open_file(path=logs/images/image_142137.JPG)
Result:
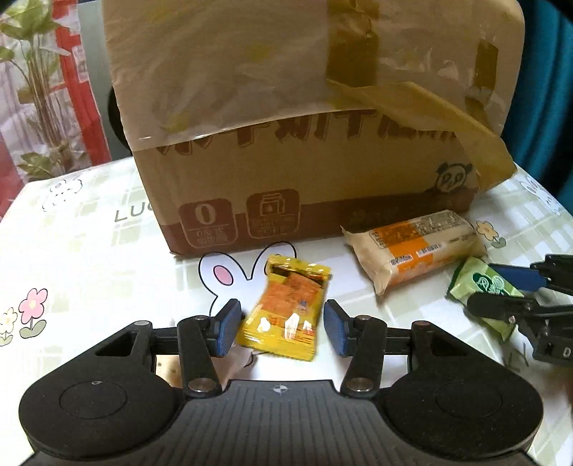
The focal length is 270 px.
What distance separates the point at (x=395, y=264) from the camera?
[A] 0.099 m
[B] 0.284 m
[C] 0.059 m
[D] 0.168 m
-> [D] 0.168 m
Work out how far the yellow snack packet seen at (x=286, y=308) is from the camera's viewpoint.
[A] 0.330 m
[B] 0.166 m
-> [B] 0.166 m
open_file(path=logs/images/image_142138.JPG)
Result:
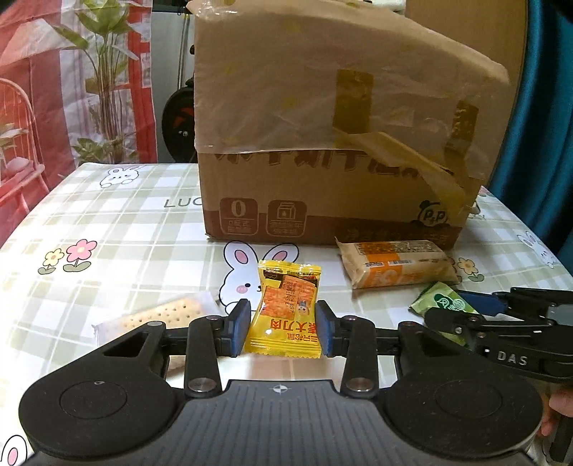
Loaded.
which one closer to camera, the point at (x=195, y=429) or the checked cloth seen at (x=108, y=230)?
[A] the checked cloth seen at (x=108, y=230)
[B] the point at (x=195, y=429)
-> [B] the point at (x=195, y=429)
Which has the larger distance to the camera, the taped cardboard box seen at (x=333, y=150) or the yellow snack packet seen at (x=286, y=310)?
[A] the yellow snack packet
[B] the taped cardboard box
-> [B] the taped cardboard box
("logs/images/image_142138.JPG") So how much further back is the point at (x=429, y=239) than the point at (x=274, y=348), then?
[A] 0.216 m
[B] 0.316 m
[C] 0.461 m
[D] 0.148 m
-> [D] 0.148 m
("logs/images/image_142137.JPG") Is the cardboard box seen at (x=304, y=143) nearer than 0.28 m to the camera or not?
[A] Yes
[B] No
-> [A] Yes
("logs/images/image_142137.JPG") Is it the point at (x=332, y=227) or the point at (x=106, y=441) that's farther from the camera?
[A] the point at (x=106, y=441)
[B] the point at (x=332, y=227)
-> [B] the point at (x=332, y=227)
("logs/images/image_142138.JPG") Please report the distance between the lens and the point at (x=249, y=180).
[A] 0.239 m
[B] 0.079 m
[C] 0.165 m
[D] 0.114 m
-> [A] 0.239 m
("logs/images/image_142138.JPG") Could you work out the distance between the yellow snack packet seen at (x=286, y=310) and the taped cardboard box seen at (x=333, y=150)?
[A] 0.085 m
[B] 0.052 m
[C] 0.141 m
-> [C] 0.141 m
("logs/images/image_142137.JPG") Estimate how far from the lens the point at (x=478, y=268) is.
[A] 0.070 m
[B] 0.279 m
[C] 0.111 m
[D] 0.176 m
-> [D] 0.176 m
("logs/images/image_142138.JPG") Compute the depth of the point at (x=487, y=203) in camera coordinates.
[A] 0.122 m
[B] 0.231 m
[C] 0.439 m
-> [C] 0.439 m
